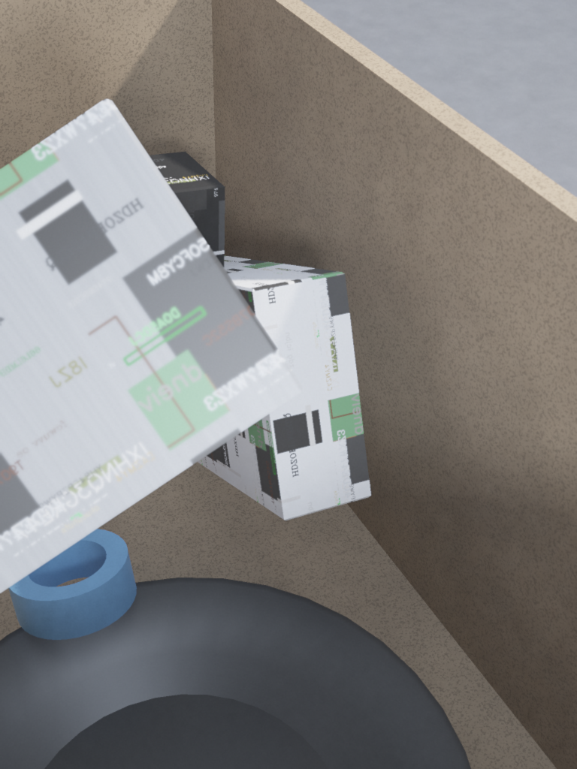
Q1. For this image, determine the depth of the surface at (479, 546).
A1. About 16.5 in from the camera.

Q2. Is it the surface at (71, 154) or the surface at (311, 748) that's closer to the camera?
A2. That's the surface at (71, 154).

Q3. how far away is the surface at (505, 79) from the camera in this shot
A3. Somewhere near 94.2 in.

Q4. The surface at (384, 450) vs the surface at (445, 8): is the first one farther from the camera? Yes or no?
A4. no

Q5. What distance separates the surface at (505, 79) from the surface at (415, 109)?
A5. My estimate is 84.8 in.

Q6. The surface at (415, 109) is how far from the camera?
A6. Estimated at 14.4 in.

